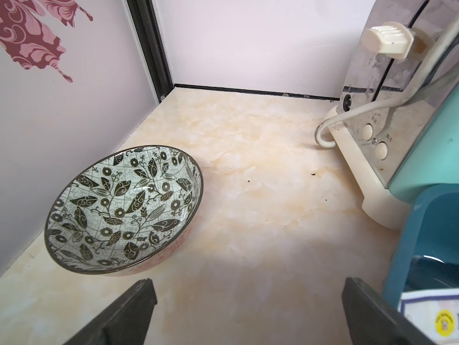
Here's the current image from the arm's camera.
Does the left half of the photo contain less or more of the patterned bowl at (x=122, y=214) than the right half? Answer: more
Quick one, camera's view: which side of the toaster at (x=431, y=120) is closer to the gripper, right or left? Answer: left
